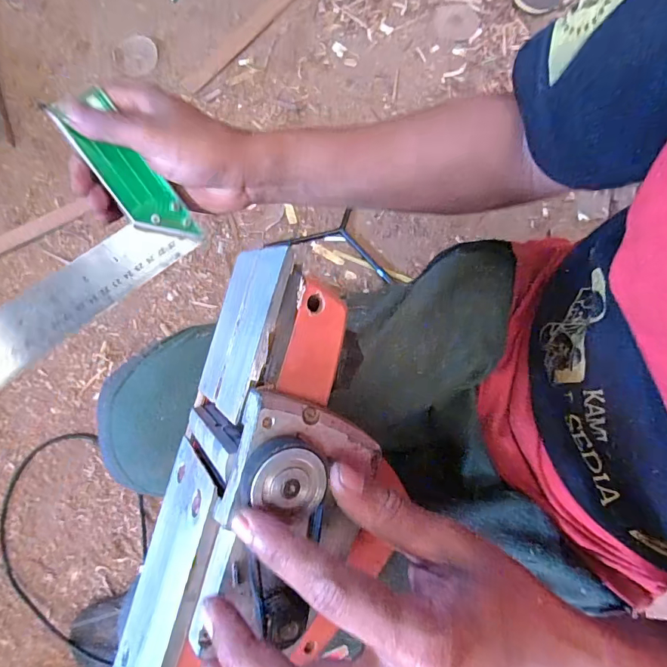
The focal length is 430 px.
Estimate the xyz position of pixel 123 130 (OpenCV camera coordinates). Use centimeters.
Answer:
(-13.9, -13.3, 26.7)

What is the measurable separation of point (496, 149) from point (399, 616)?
12.68 inches

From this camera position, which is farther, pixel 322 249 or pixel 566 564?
pixel 322 249

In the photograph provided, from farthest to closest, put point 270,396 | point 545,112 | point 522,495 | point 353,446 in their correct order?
point 522,495, point 545,112, point 353,446, point 270,396

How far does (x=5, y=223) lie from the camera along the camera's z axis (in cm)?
72.5

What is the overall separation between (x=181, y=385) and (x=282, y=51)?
811 millimetres

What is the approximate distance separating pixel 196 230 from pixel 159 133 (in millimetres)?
73

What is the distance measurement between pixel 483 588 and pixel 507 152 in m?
0.30

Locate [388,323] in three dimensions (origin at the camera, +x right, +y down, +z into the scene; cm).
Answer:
(4.4, -0.8, 36.9)

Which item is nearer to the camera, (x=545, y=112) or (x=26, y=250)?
(x=545, y=112)

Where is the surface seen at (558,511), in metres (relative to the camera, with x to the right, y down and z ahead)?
(0.177, 0.143, 0.362)

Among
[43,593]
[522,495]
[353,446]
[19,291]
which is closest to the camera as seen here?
[353,446]

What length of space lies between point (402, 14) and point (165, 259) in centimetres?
89.2

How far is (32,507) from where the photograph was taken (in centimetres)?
63.7

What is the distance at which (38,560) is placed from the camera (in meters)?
0.62

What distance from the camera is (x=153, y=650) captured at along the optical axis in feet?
0.69

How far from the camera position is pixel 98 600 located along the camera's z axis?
1.997ft

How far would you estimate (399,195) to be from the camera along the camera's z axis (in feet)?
1.14

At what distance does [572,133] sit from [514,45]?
769 millimetres

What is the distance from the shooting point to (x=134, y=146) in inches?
10.69

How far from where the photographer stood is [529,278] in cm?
41.7

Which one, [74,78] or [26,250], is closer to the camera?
[26,250]

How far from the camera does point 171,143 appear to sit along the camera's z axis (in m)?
0.27
